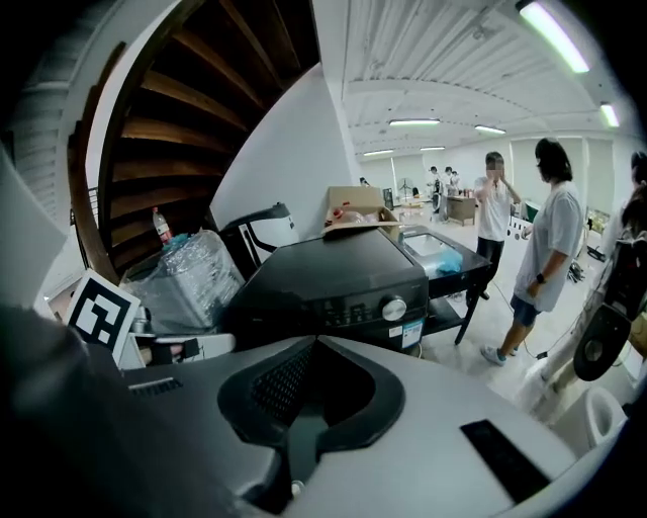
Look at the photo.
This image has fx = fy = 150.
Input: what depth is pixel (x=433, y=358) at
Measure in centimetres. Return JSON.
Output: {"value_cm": 97.8}
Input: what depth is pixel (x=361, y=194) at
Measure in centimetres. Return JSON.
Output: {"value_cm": 145.9}
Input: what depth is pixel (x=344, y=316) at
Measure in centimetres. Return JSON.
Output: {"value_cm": 36.8}
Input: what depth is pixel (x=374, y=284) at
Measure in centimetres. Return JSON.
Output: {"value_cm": 35.2}
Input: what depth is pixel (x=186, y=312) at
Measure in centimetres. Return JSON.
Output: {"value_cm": 53.4}
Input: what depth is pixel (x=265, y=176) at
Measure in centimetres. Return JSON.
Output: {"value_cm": 144.6}
